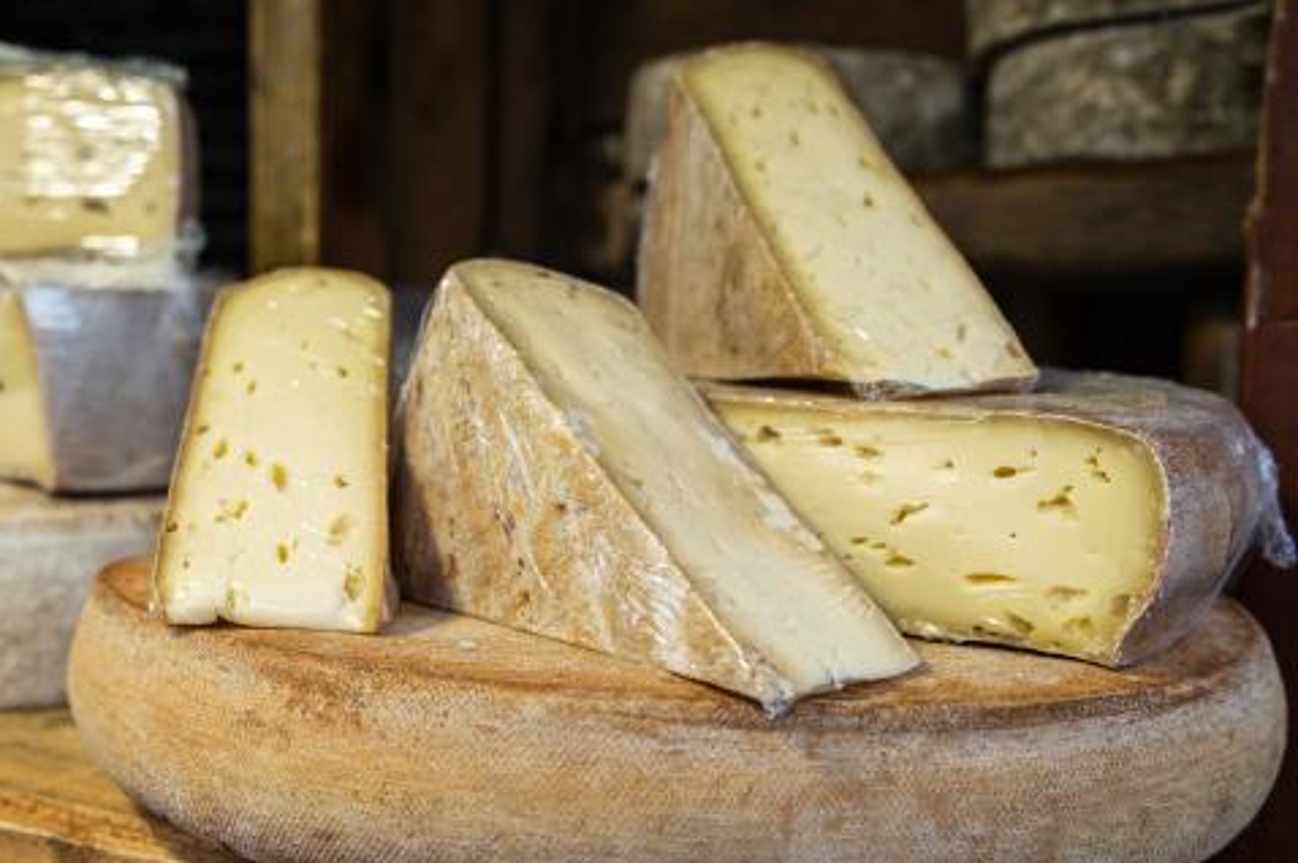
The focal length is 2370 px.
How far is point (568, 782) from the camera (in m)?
0.685
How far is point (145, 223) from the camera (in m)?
1.038
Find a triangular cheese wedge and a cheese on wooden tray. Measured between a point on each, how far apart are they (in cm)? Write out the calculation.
Triangular cheese wedge: at (606, 500), depth ≈ 73.4 cm
Cheese on wooden tray: at (1022, 506), depth ≈ 75.8 cm
Difference across the image ≈ 13.5 cm
Depth difference = 75.8 - 73.4 = 2.4 cm
Straight-line distance = sqrt(difference across the image^2 + depth difference^2) = sqrt(13.5^2 + 2.4^2) = 13.7 cm
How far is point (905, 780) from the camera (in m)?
0.682
